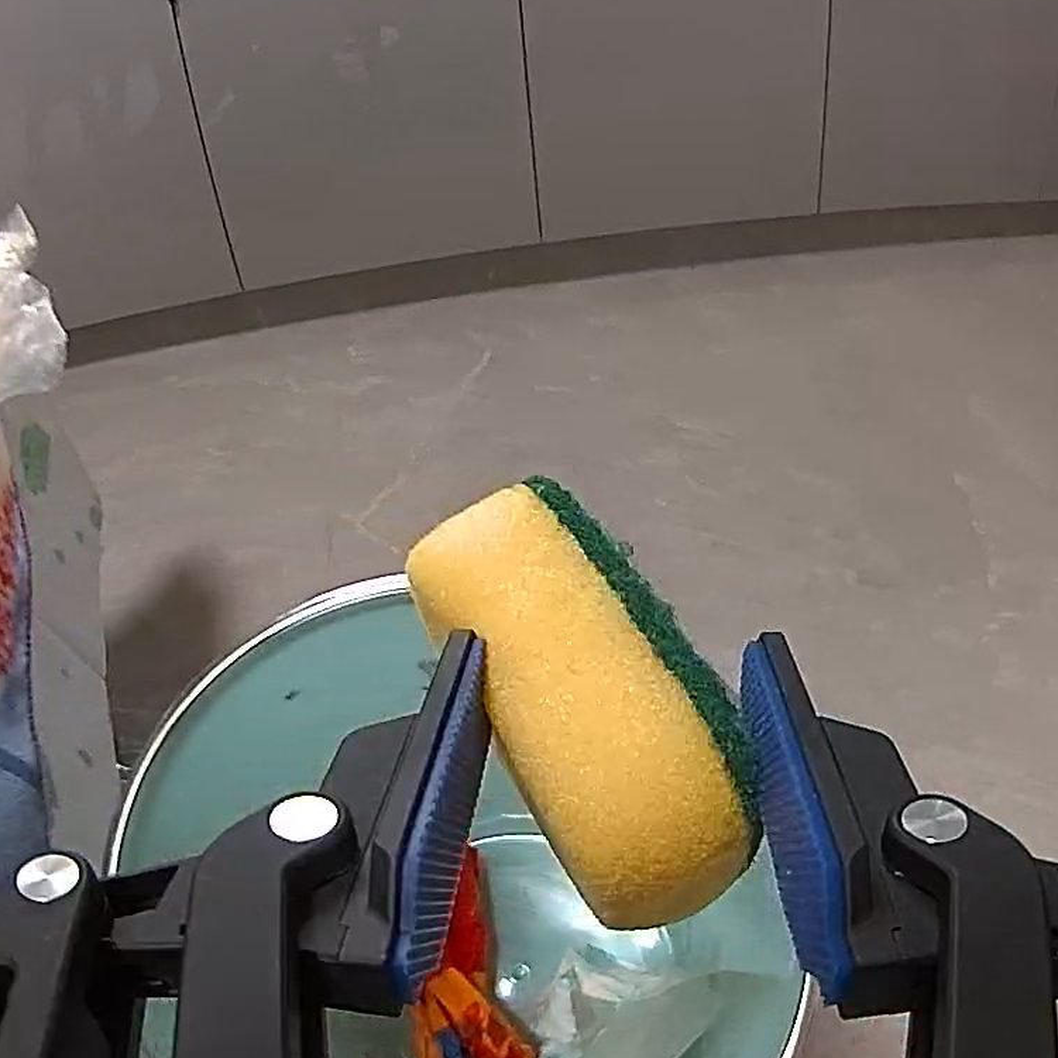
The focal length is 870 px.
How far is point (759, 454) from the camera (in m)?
0.970
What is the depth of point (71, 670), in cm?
43.6
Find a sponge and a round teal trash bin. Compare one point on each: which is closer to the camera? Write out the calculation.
Sponge: pixel (625, 741), depth ≈ 10.9 cm
Round teal trash bin: pixel (336, 665), depth ≈ 29.8 cm
Comparison: 10.9 < 29.8
Answer: sponge
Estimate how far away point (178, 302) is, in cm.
113.7
